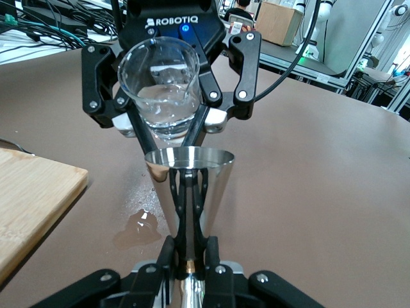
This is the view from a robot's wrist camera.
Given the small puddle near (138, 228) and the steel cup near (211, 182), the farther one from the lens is the small puddle.
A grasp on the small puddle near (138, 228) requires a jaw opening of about 4cm.
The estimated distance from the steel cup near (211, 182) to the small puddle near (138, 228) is 15cm.
